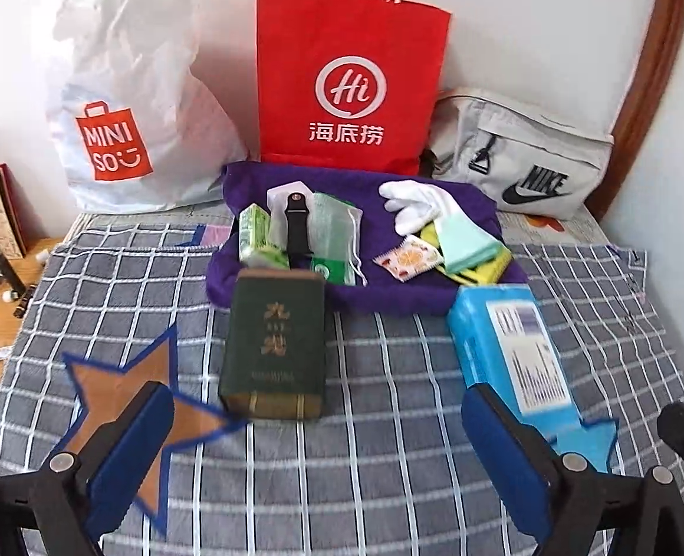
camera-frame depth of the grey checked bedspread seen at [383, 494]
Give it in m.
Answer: The range from the camera to the grey checked bedspread seen at [383, 494] is 0.258 metres.
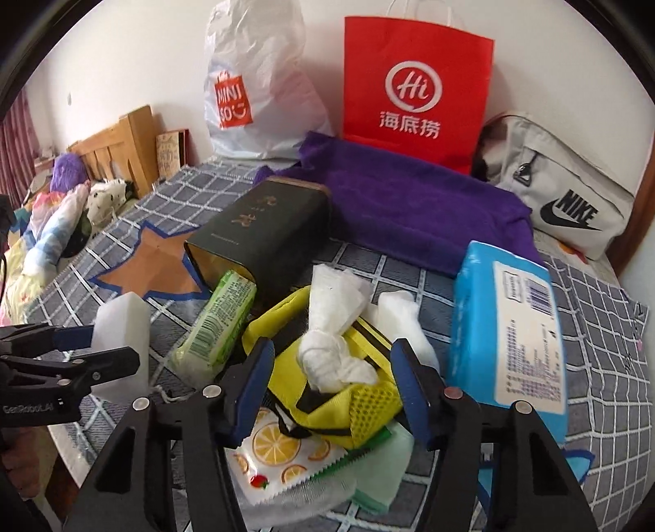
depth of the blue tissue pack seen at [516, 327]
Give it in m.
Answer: The range from the camera to the blue tissue pack seen at [516, 327] is 0.132 metres.
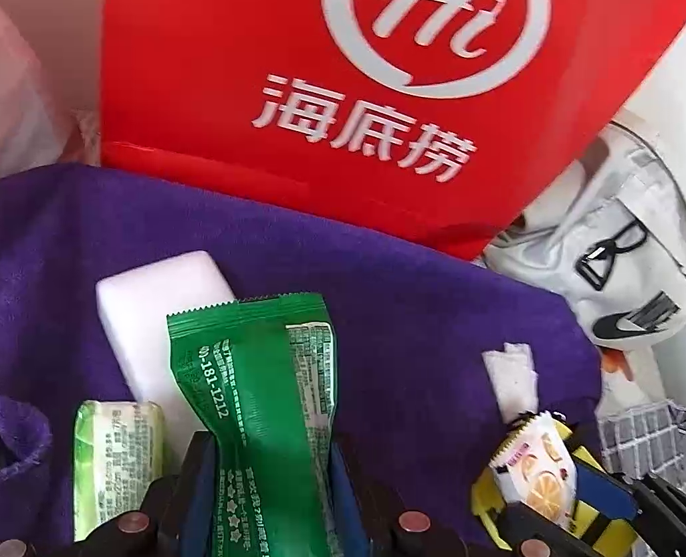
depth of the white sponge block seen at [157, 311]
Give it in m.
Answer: The range from the camera to the white sponge block seen at [157, 311] is 0.141 metres.
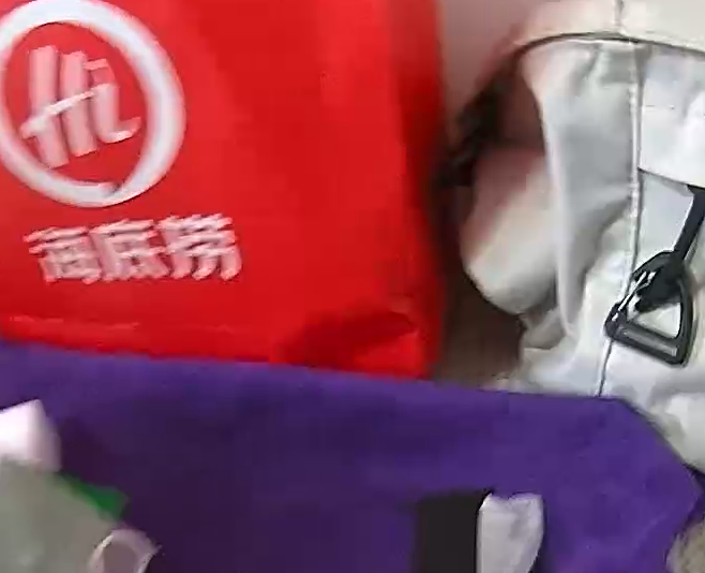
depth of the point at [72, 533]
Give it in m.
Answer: The range from the camera to the point at [72, 533] is 0.212 metres.
